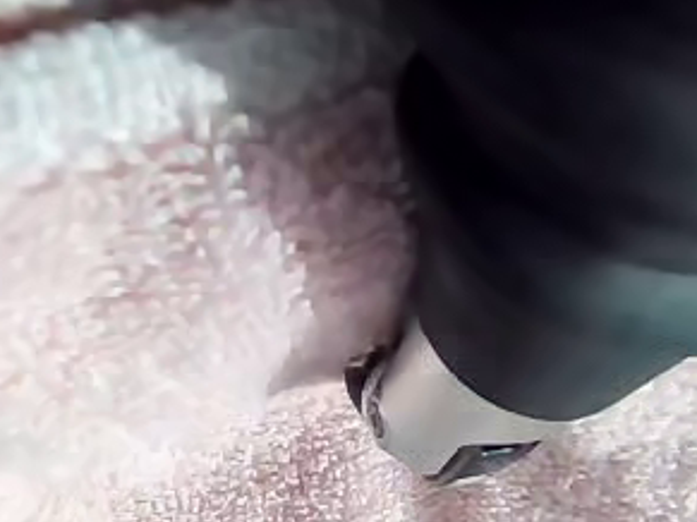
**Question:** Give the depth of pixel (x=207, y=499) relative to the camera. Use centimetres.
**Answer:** Pixel (x=207, y=499) sits about 12.7cm away.

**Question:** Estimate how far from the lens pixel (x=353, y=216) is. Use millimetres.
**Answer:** Looks like 107mm.

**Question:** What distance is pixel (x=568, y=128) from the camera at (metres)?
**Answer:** Depth: 0.074m.

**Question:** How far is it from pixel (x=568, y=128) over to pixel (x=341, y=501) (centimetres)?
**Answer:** About 7.8cm.

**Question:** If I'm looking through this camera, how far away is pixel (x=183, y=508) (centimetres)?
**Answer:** Looks like 12.7cm.

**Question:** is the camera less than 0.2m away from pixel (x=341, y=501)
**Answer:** yep

